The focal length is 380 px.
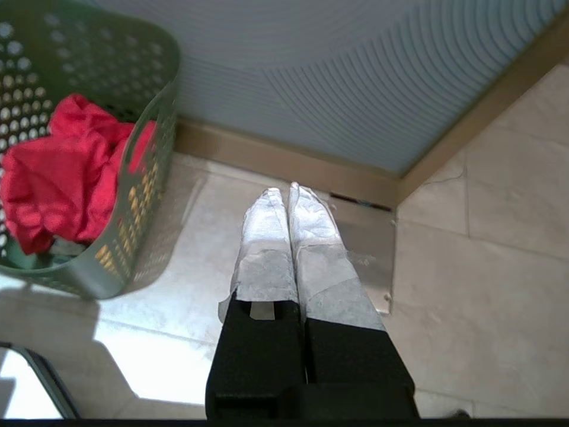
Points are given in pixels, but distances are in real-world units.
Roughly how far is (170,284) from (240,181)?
26.6 centimetres

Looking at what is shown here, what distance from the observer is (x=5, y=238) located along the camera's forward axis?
62.8cm

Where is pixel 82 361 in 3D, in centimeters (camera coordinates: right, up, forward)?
(-35.7, -26.1, 64.4)

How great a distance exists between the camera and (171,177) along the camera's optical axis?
0.812 metres

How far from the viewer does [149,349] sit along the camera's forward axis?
68.3 centimetres

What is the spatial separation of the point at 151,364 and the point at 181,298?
12.7 cm

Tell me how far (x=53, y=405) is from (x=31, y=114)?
0.479m

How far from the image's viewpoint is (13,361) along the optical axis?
41.4 centimetres

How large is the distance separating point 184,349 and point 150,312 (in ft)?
0.300

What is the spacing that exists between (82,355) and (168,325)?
0.157m

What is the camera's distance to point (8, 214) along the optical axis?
21.33 inches

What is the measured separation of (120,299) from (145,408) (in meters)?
0.197

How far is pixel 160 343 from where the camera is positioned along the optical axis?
693 millimetres

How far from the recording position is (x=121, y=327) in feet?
2.264

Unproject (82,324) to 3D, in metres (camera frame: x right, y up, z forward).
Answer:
(-0.372, -0.205, 0.673)

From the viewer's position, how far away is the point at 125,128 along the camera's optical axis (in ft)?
2.029

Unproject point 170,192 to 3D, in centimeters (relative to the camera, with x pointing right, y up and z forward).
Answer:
(-24.4, 4.5, 80.2)

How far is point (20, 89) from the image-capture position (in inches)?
23.24
